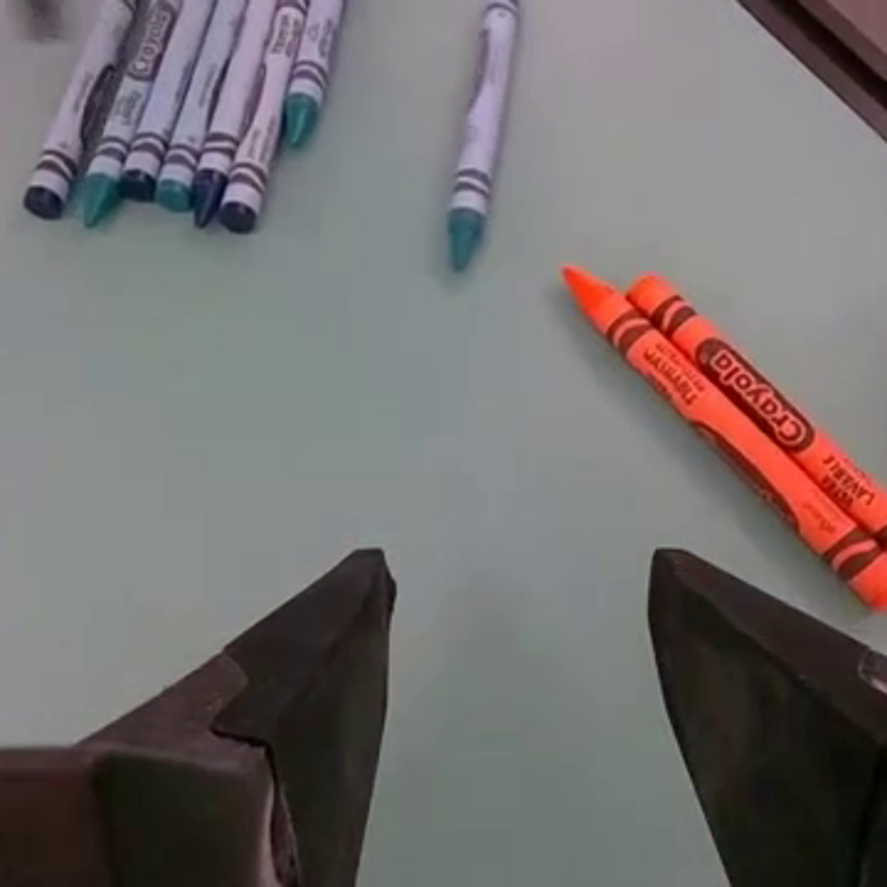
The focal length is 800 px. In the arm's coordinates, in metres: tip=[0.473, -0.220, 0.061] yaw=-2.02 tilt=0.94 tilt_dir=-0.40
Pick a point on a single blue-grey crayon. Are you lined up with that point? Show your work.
Single blue-grey crayon: at (486, 124)
Going straight down, the gripper lands at: (518, 683)
Gap right in the image ≈ -0.001 m
Gap up in the image ≈ 0.134 m
Image right, in the arm's axes = (cos(yaw), sin(yaw)) = (cos(-2.02), sin(-2.02)) = (-0.434, -0.901)
Image up, in the arm's axes = (-sin(yaw), cos(yaw)) = (0.901, -0.434)
Move = gap right · image right + gap up · image up = -0.001 · (-0.434, -0.901) + 0.134 · (0.901, -0.434) = (0.121, -0.057) m
Goal = tip + move = (0.473, -0.220) + (0.121, -0.057) = (0.594, -0.277) m
Distance to move = √(0.121² + (-0.057)²) = 0.134 m
Lined up (within 0.02 m)? 0.134 ≥ 0.02, so no
